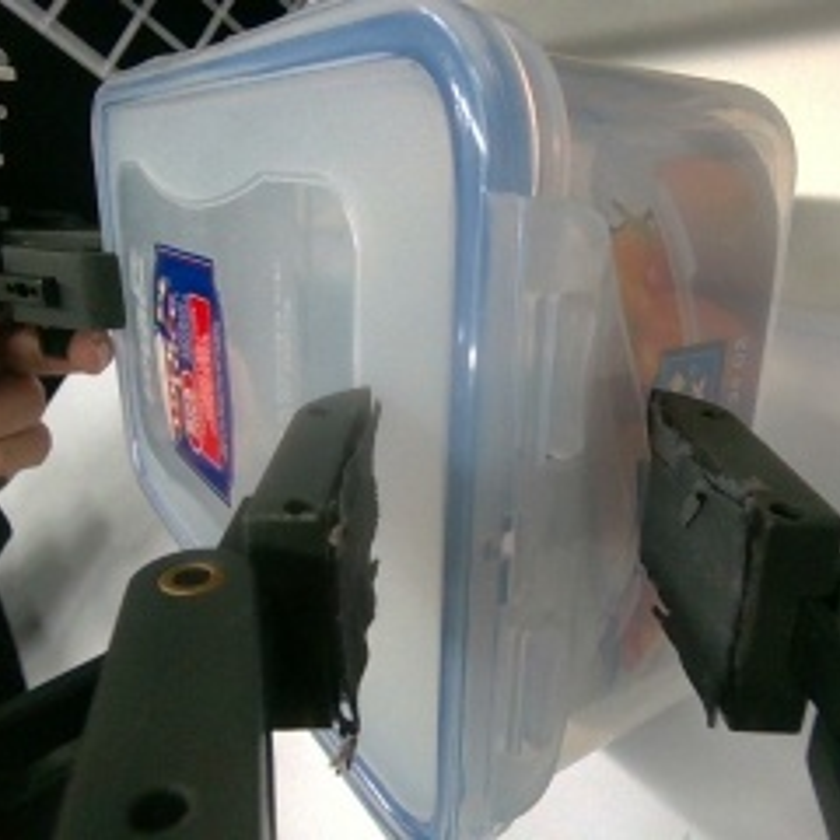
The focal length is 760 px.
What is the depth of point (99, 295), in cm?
23.0
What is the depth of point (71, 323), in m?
0.233
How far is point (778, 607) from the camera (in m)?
0.072
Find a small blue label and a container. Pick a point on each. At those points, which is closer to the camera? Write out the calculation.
Small blue label: pixel (190, 309), depth ≈ 18.8 cm
Container: pixel (442, 218), depth ≈ 8.4 cm
Depths: 8.4 < 18.8
Answer: container
